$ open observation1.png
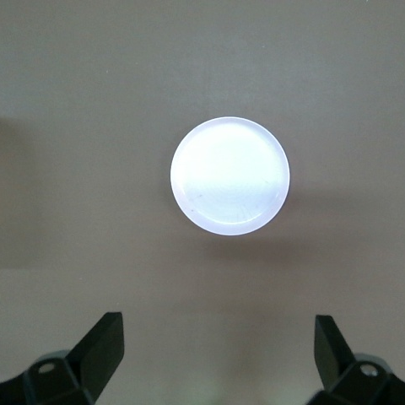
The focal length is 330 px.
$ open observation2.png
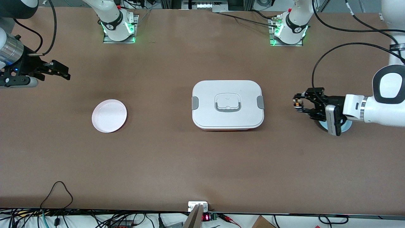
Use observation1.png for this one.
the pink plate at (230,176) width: 186 millimetres.
